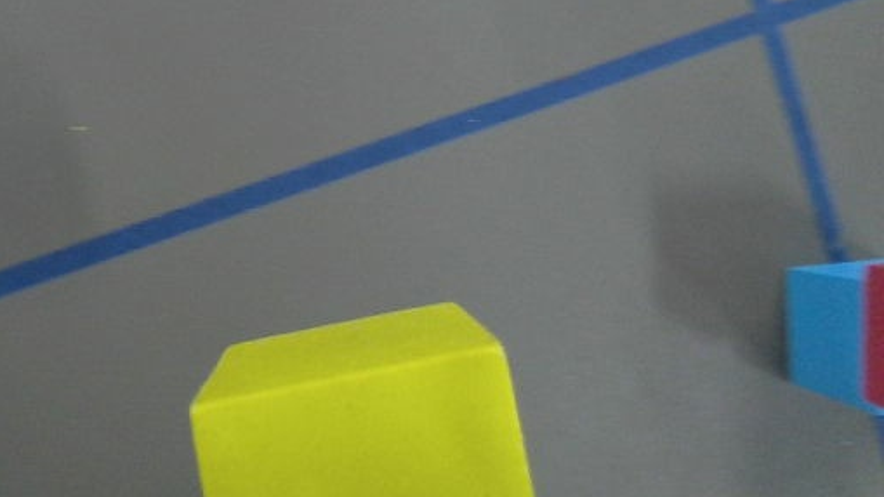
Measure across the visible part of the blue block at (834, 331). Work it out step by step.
Physical span ≈ 5.4 cm
Endpoints: (834, 265), (834, 398)
Apparent span = 398 - 265 = 133 px
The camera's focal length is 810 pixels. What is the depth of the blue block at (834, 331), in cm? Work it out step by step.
Distance = focal length · physical span / apparent span = 810 · 5.4 / 133 = 32.9 cm
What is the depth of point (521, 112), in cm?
33.3
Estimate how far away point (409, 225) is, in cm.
32.3
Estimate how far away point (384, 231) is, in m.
0.32
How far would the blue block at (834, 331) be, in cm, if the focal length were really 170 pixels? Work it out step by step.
Distance = focal length · physical span / apparent span = 170 · 5.4 / 133 = 6.9 cm
